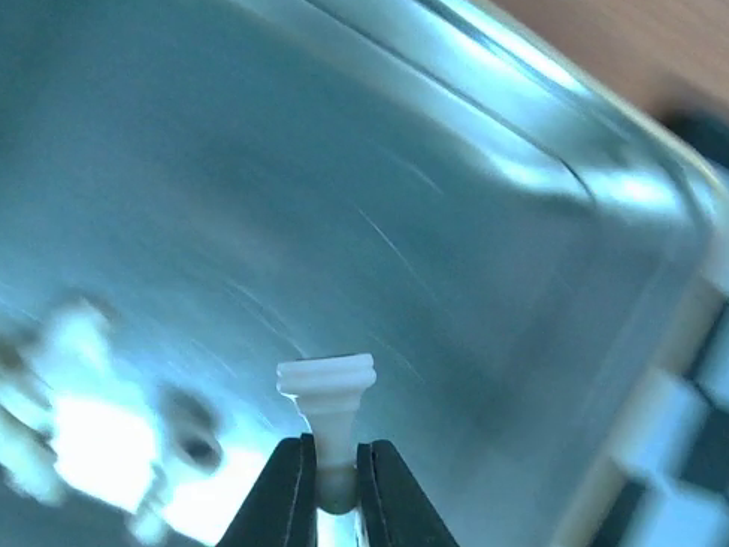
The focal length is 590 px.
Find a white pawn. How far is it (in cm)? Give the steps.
Location: (326, 387)
Opposite edges: (324, 359), (341, 512)
Size in pixels = √((341 - 324)² + (512 - 359)²) = 154 px
Physical size ≈ 2.3 cm
Distance from the camera = focal length × physical size / size in pixels = 590 × 2.3 / 154 = 8.8 cm
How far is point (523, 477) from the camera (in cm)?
18.2
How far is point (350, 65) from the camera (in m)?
0.163
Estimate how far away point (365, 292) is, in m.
0.175
